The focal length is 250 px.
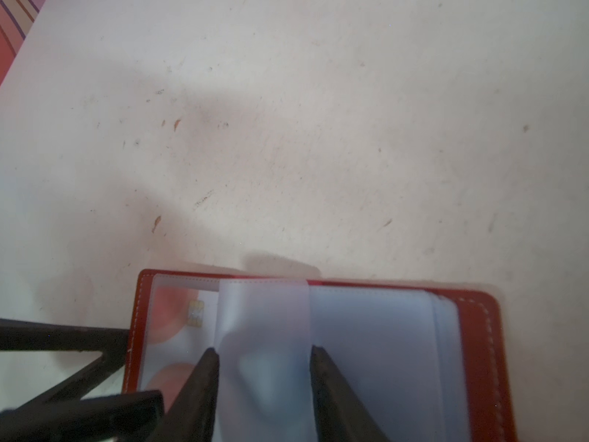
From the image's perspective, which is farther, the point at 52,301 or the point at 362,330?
the point at 52,301

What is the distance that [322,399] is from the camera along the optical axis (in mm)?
79

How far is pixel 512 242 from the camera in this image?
9.9 centimetres

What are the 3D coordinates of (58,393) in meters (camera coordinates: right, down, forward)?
(-0.111, 0.076, 0.102)

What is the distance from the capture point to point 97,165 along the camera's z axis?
17.0cm

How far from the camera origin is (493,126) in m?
0.109

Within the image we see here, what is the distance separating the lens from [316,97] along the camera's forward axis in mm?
132

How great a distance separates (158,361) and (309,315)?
8.1cm

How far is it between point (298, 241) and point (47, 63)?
1.084 ft

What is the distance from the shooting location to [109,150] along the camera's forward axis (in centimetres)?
16.9

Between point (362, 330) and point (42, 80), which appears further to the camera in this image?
point (42, 80)

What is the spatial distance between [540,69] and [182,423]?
0.546 feet

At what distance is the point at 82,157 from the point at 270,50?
16.5 centimetres

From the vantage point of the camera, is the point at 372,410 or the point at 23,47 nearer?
the point at 372,410

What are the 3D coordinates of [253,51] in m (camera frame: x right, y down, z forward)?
(-0.026, -0.099, 0.152)

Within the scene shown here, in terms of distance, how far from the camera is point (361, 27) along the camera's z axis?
0.135 metres

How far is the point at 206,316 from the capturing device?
4.54 inches
